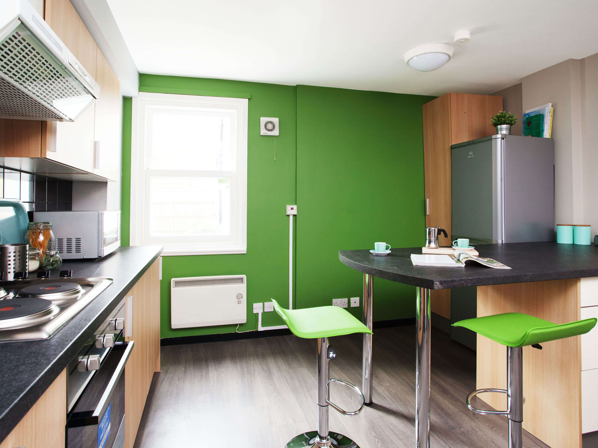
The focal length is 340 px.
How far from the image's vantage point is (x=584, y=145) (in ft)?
9.21

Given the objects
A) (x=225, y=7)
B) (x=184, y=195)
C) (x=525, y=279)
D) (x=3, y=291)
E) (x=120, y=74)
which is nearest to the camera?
(x=3, y=291)

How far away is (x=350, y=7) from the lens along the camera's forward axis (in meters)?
2.03

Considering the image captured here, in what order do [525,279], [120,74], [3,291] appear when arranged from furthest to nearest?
[120,74]
[525,279]
[3,291]

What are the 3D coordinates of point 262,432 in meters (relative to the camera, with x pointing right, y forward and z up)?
(-0.20, 1.77, -1.11)

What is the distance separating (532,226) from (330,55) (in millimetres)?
2196

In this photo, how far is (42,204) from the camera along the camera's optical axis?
1.94 metres

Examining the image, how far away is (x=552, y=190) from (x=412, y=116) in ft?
4.67

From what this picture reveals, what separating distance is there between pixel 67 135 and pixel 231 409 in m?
1.70

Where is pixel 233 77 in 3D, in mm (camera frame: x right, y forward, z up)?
(-595, 3018, 1330)

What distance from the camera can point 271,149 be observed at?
3169 mm

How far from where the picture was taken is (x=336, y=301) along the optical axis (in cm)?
330

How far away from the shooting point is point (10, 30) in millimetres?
777

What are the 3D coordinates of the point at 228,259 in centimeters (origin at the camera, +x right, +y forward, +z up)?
(-66, 308, -33)

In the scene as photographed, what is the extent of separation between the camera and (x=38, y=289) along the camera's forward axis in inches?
44.6

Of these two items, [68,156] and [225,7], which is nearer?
[68,156]

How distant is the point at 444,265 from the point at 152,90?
2.71m

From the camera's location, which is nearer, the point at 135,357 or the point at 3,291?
the point at 3,291

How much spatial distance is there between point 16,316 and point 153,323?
4.71 feet

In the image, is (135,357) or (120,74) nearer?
(135,357)

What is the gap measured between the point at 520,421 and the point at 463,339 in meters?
1.72

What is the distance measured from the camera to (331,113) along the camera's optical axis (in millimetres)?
3310

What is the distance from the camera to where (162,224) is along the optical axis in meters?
3.05
